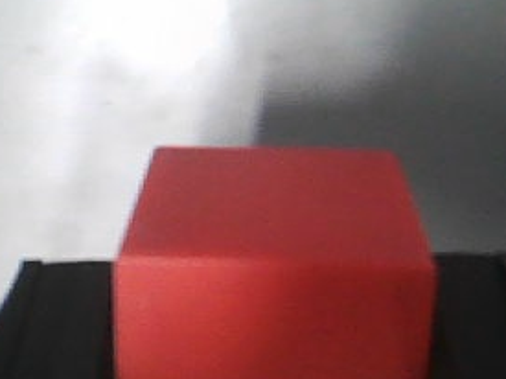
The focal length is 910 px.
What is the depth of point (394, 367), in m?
0.102
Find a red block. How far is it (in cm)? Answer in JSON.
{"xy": [275, 278], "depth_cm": 10.0}
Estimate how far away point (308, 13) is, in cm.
19.5
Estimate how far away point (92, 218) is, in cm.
20.4
